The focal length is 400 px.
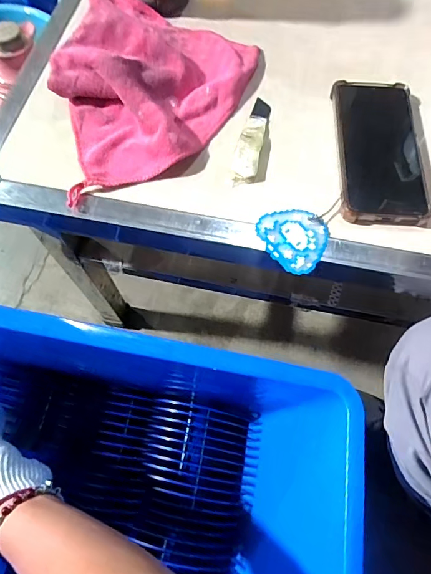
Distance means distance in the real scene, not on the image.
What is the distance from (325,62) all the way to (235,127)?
14.4cm

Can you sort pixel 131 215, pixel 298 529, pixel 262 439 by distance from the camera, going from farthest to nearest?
pixel 262 439
pixel 298 529
pixel 131 215

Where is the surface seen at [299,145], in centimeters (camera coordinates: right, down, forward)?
(9.3, -15.8, 44.2)

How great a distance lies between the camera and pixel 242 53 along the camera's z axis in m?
0.436

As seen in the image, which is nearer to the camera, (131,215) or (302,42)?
(131,215)

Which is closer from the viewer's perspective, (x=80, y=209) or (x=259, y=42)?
(x=80, y=209)

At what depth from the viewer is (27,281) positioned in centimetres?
84.0

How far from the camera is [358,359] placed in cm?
79.8

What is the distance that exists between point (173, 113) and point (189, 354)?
0.776 ft

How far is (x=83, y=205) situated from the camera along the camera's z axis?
363 mm

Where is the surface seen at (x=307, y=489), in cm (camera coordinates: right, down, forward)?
(9.5, 20.9, 42.4)

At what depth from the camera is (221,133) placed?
15.41 inches

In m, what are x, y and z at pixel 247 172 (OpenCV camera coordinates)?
(0.029, -0.107, 0.368)

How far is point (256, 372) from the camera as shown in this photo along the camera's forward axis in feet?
1.223

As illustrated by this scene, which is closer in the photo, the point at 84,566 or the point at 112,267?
the point at 84,566

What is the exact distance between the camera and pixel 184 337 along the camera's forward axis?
0.800 metres

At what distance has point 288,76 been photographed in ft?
1.388

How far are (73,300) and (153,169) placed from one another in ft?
1.754

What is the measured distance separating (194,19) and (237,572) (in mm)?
705

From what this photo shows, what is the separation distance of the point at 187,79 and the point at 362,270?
26.0 centimetres

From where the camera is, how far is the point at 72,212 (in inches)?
14.21

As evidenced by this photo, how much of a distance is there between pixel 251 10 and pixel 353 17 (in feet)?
0.420

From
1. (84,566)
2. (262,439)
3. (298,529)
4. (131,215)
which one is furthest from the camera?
(262,439)
